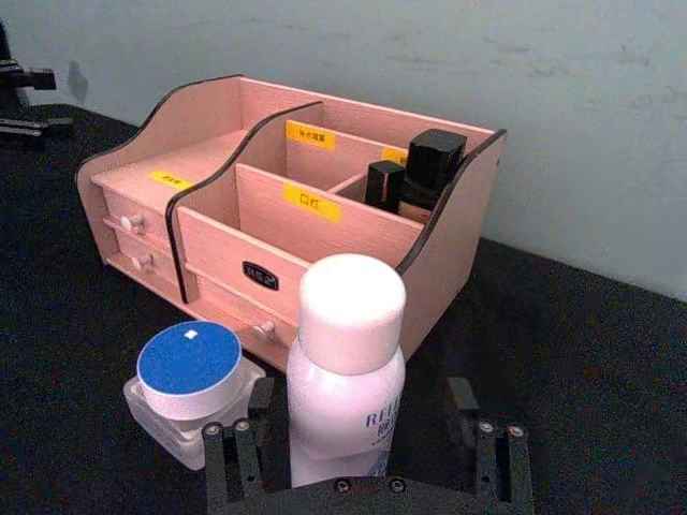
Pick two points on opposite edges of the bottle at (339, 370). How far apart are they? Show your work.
True span ≈ 4.1 cm
Endpoints: (287, 370), (404, 371)
Apparent span = √((404 − 287)² + (371 − 370)²) = 117 px
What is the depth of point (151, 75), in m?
0.64
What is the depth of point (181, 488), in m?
0.22
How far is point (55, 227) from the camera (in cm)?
43.0
